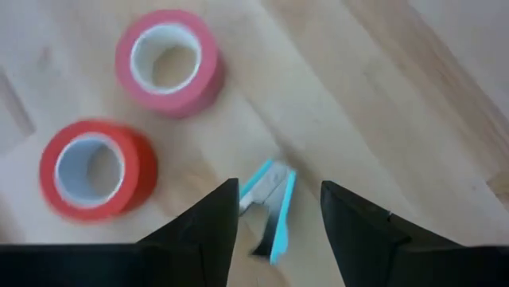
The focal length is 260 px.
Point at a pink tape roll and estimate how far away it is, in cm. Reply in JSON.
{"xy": [169, 28], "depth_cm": 15.4}
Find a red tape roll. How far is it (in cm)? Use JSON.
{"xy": [69, 194], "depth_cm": 15.3}
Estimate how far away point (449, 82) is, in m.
0.167
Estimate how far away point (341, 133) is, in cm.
16.7
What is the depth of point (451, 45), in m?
0.169
